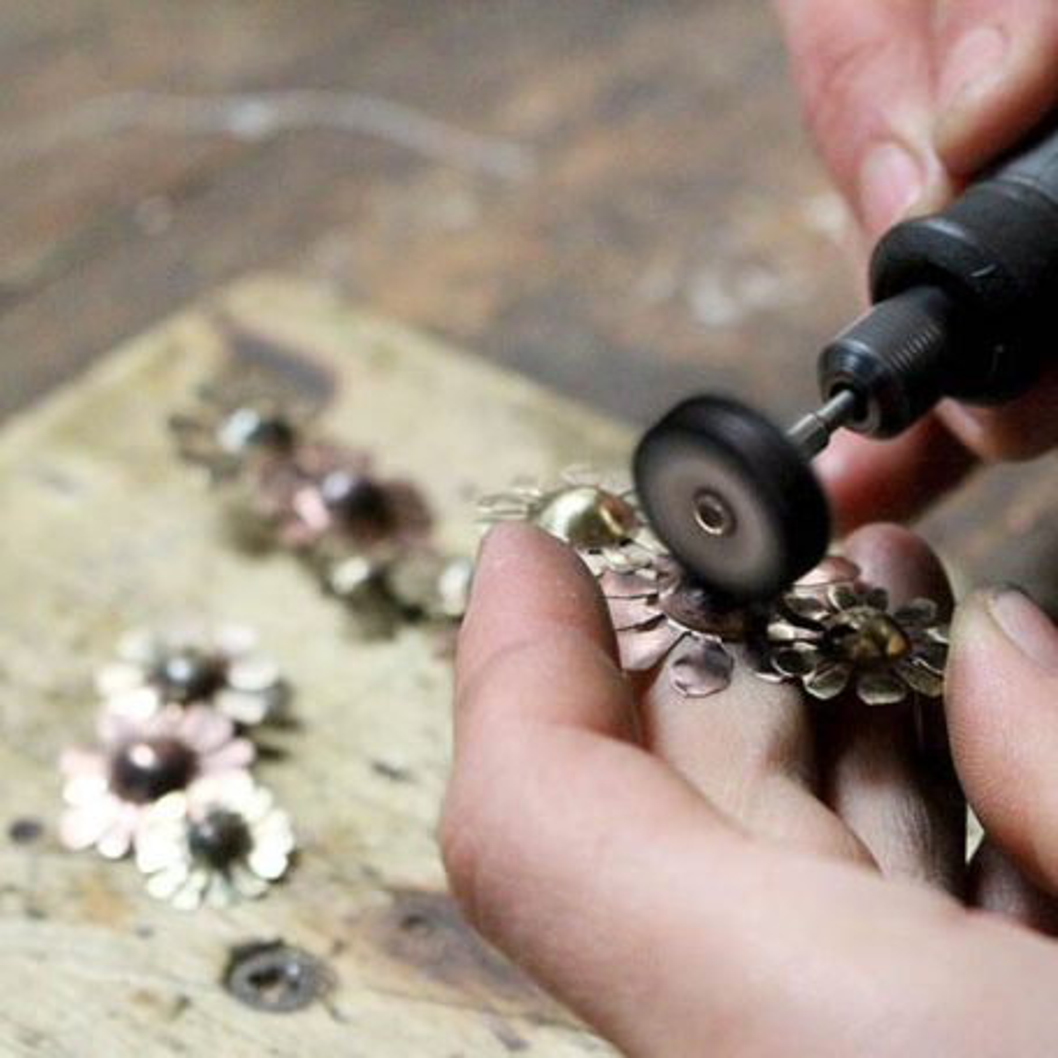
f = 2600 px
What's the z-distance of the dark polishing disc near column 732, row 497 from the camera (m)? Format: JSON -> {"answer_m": 0.24}
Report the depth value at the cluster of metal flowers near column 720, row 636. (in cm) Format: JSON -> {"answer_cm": 27}
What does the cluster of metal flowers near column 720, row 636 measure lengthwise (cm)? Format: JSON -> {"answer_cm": 5}
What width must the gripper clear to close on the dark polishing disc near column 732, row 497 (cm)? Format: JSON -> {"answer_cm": 2}
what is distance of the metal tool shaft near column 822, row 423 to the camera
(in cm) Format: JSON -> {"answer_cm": 26}
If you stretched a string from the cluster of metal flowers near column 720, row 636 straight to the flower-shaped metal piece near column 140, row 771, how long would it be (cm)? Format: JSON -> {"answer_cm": 8}
